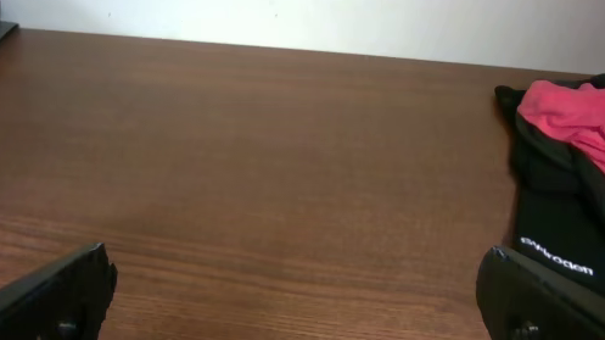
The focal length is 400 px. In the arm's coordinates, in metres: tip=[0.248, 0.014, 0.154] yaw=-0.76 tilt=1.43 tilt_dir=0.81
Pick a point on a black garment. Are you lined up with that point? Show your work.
Black garment: pixel (578, 234)
Going straight down, the gripper lands: below the image
Gap right in the image ≈ 0.236 m
Gap up in the image ≈ 0.160 m
Image right, in the arm's axes = (cos(yaw), sin(yaw)) = (cos(-0.76), sin(-0.76)) = (0.725, -0.689)
Image up, in the arm's axes = (-sin(yaw), cos(yaw)) = (0.689, 0.725)
Move = gap right × image right + gap up × image up = 0.236 × (0.725, -0.689) + 0.160 × (0.689, 0.725) = (0.281, -0.047) m
Goal = tip + move = (0.248, 0.014) + (0.281, -0.047) = (0.529, -0.033) m
Length of the move = √(0.281² + (-0.047)²) = 0.285 m
Lined up (within 0.02 m)? 0.285 ≥ 0.02, so no
